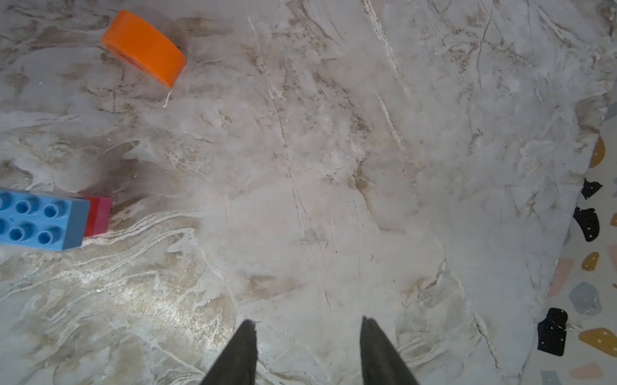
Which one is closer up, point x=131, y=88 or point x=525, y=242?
point x=131, y=88
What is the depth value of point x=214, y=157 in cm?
26.6
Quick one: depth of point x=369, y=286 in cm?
28.9
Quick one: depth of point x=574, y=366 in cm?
32.3
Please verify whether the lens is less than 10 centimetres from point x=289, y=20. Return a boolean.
false
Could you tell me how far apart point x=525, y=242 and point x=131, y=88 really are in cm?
47.0
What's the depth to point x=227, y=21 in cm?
27.1
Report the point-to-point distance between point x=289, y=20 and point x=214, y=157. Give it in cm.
16.2
